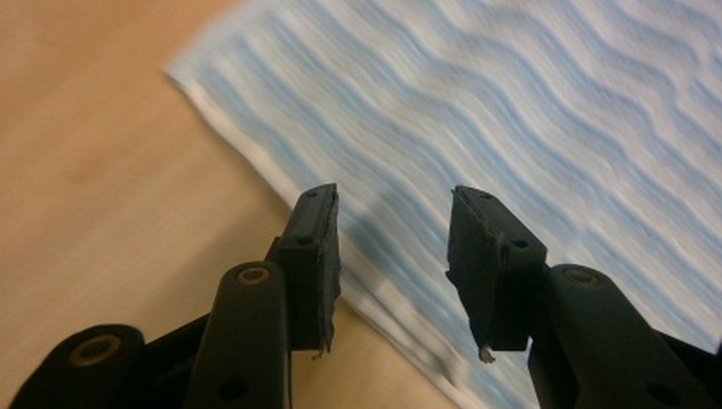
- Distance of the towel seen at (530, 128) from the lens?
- Approximately 167 millimetres.
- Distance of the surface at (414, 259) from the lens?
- Approximately 153 millimetres.
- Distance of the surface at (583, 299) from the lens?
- Approximately 64 millimetres.
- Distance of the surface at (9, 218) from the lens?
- Approximately 144 millimetres.
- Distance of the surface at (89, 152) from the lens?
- Approximately 151 millimetres.
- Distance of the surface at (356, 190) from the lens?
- Approximately 157 millimetres.
